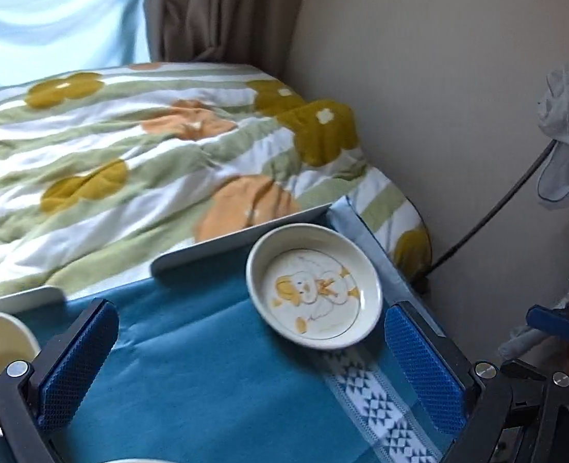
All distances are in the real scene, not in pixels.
Measured point to point, the spot at (378, 158) and the spot at (157, 107) are 781 mm apart.
The nearer to the camera, of the spot at (378, 158) and the spot at (458, 180), is the spot at (458, 180).
The camera sees the spot at (363, 240) at a depth of 424 mm.
As the crow flies, the spot at (327, 153) to the spot at (363, 240) is 511 mm.
